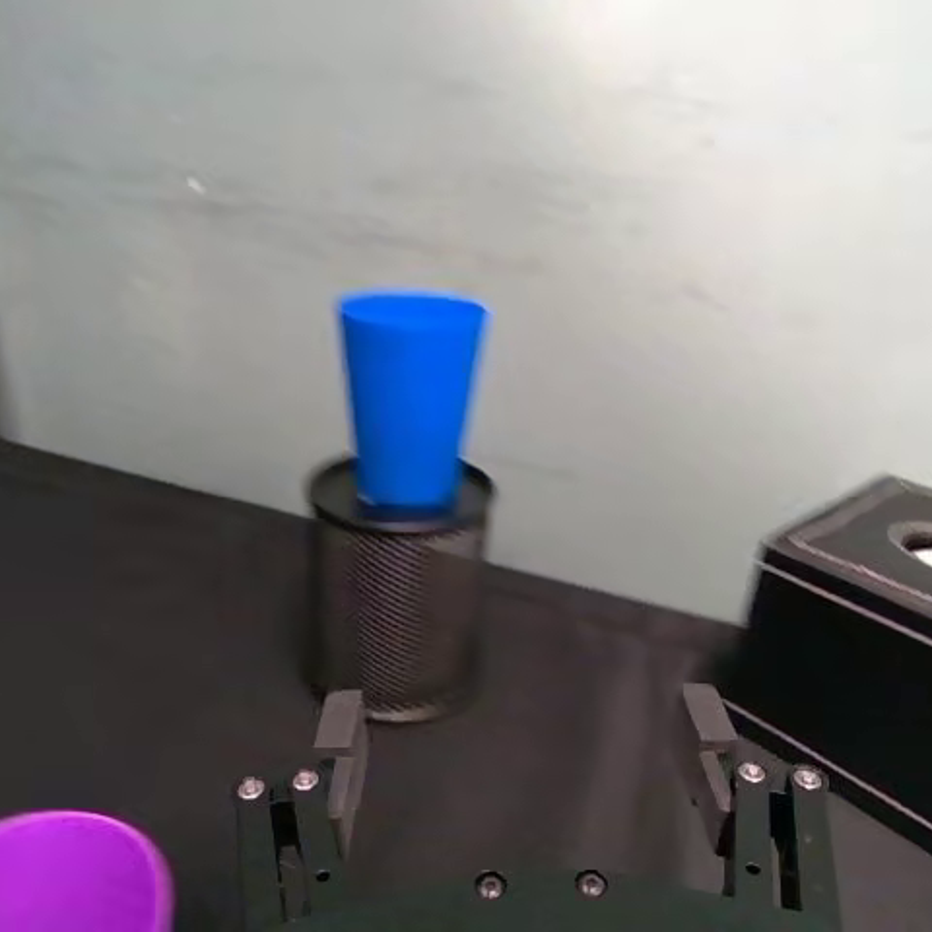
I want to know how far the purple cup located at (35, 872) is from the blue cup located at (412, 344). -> It's about 0.195 m.
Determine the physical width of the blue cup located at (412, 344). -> Something like 0.047 m.
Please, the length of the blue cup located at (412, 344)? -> I make the blue cup located at (412, 344) about 0.095 m.
